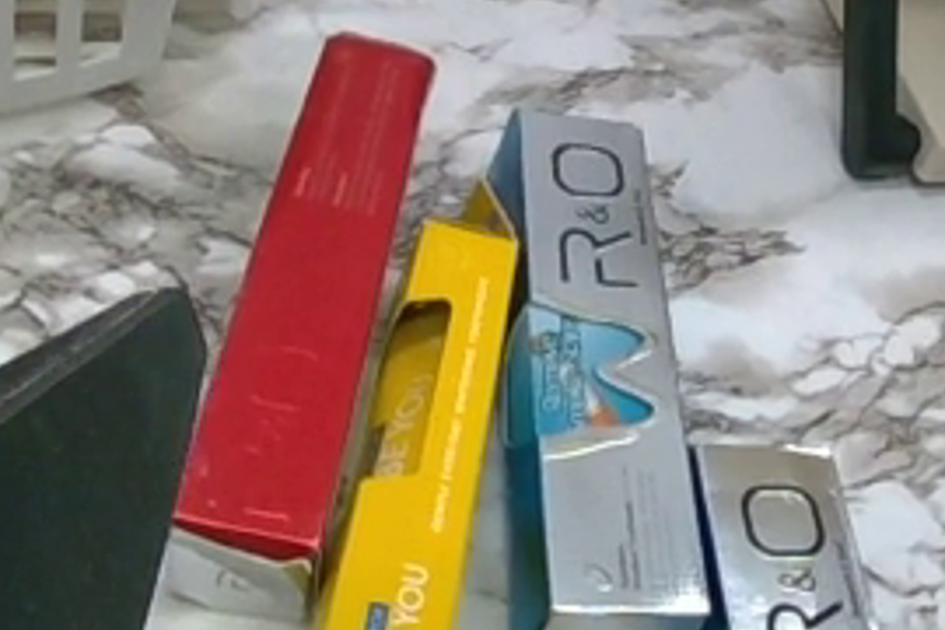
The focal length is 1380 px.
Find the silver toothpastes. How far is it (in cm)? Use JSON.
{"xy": [593, 411], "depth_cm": 42.0}
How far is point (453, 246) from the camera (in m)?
0.443
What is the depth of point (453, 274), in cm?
43.5
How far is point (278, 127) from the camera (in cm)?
50.4
